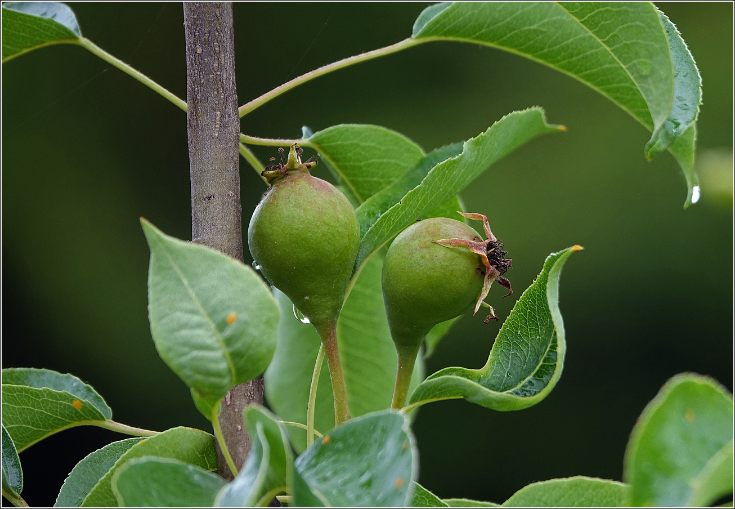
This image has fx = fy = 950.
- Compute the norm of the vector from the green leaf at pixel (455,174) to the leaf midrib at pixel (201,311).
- 7.7 centimetres
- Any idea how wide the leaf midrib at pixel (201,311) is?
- 0.1 centimetres
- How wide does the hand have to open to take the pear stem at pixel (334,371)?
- 0.3 centimetres
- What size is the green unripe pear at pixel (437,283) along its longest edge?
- 5.1 centimetres
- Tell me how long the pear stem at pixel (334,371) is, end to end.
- 2.4 centimetres
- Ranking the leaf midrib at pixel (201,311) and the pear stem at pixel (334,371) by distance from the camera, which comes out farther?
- The pear stem
